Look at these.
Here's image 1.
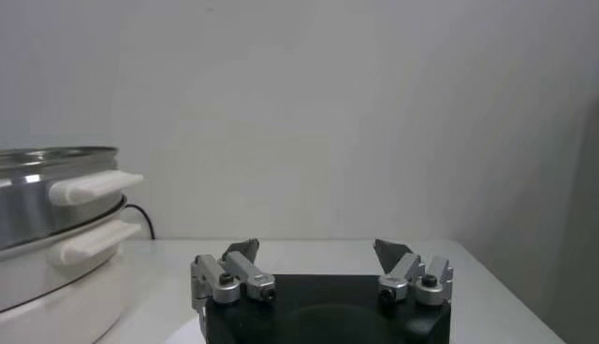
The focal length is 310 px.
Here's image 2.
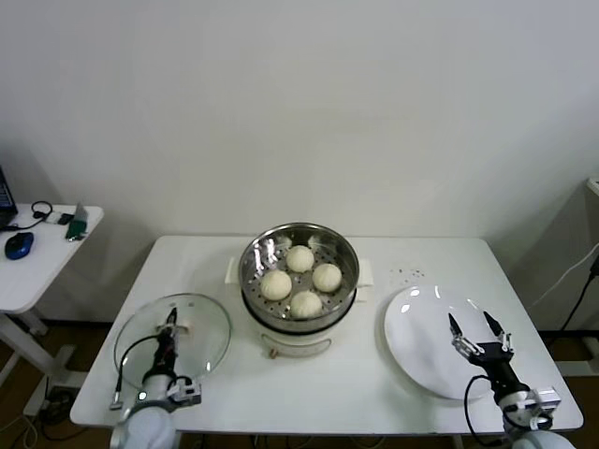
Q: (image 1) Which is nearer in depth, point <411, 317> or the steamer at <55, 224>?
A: Point <411, 317>
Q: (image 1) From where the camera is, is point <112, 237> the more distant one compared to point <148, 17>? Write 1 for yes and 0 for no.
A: 0
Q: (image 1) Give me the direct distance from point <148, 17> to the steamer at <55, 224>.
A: Approximately 0.466 m
